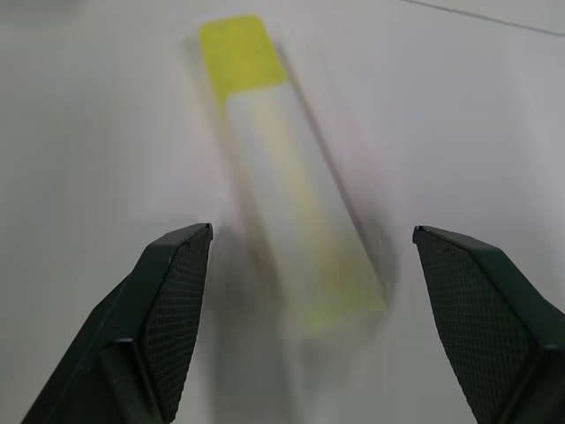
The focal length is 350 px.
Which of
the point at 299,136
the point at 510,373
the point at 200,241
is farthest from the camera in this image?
the point at 299,136

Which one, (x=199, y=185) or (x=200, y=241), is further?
(x=199, y=185)

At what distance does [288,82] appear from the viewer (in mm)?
133

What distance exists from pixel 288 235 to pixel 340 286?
2.2 cm

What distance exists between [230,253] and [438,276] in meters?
0.06

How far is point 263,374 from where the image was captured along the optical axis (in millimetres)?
104

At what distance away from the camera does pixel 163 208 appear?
0.12m

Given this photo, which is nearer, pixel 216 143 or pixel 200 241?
pixel 200 241

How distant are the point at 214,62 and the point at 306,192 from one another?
0.208ft

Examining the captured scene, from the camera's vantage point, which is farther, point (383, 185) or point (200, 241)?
point (383, 185)

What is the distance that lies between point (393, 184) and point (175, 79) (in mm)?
97

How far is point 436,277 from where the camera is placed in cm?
8.9

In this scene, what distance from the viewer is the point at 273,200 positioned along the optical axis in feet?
0.37

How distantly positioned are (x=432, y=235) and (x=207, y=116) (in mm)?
92

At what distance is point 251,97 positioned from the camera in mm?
125

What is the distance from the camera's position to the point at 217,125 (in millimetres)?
134

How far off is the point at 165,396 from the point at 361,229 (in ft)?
0.26

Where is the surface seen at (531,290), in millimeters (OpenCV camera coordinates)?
(47, 14, 64)

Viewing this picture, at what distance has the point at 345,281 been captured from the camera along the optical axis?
10.6cm

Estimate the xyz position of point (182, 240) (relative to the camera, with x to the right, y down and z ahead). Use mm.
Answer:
(-22, 7, 80)

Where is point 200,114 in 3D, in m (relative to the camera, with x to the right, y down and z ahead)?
(-0.030, -0.038, 0.135)

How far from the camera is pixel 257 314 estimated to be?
108mm

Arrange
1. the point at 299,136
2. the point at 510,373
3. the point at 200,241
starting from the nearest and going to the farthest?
the point at 510,373
the point at 200,241
the point at 299,136
